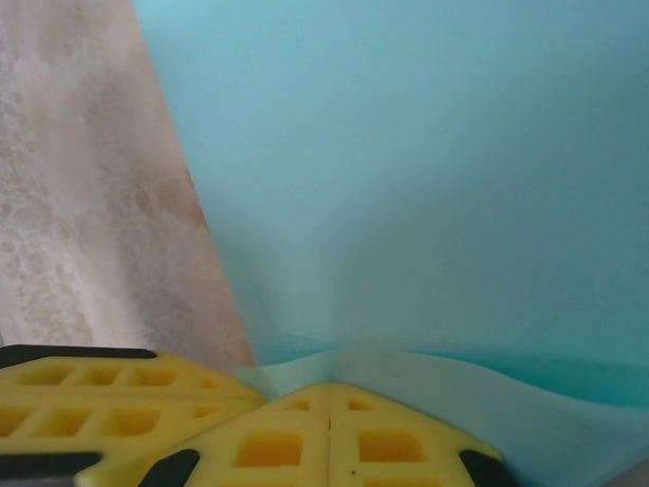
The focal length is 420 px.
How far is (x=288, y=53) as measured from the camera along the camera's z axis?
76 millimetres

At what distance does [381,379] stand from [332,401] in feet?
0.035

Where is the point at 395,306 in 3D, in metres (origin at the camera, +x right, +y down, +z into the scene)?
(0.012, 0.011, 0.071)

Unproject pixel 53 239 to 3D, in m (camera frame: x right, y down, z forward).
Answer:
(-0.138, -0.002, 0.212)

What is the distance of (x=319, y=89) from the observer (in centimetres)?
7.3

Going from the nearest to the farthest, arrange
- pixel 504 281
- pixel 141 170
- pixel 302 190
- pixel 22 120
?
pixel 504 281, pixel 302 190, pixel 141 170, pixel 22 120

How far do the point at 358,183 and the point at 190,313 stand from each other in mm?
81

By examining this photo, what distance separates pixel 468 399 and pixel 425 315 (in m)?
0.015

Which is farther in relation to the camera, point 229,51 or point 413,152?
point 229,51

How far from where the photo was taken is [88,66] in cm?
13.2

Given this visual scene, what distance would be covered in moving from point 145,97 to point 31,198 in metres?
0.150

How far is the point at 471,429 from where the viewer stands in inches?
2.59

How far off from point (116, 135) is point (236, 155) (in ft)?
0.200

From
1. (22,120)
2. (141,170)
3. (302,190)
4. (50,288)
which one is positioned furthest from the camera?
(50,288)

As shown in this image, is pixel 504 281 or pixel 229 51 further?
pixel 229 51

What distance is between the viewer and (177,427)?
0.082m

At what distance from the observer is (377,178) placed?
68 mm

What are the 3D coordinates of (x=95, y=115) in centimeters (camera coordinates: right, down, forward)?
(-7.6, -4.3, 13.8)

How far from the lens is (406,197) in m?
0.065

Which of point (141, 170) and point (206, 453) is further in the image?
point (141, 170)

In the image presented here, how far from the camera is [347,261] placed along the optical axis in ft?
0.250

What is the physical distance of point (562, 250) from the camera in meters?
0.051
